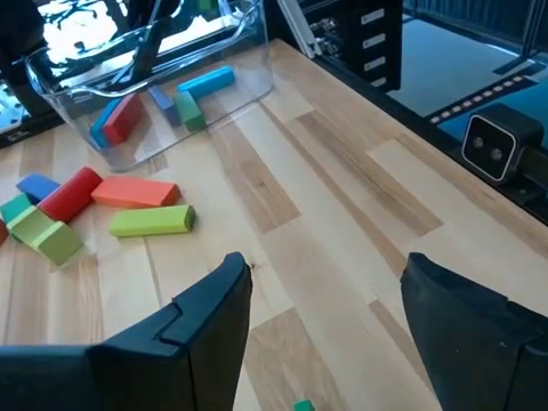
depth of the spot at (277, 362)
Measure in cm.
Around 23.3 cm.
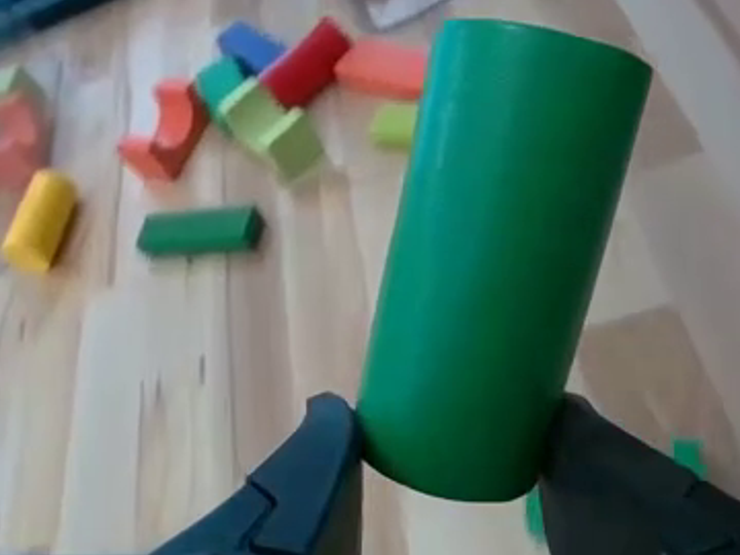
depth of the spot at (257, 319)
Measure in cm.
Around 35.4 cm.
